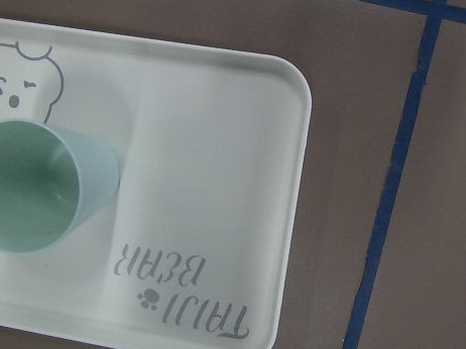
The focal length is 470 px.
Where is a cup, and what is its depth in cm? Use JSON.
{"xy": [33, 179], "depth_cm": 33.0}
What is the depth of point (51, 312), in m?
0.345
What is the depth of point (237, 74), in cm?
33.1
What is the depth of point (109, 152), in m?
0.337
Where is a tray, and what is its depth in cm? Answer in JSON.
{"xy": [172, 274], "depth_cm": 33.8}
